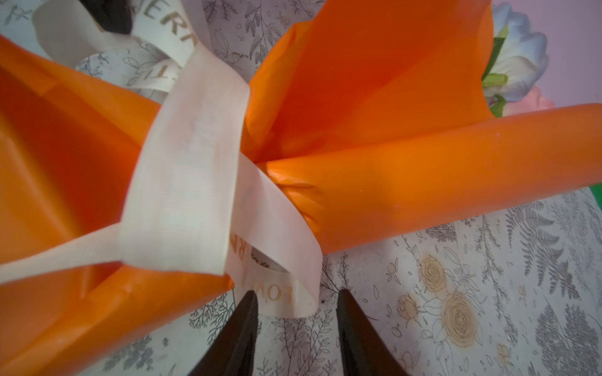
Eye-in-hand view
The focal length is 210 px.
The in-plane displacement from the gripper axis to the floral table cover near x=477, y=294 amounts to 0.17 m to the right and 0.09 m down.
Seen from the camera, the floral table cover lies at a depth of 0.20 m.
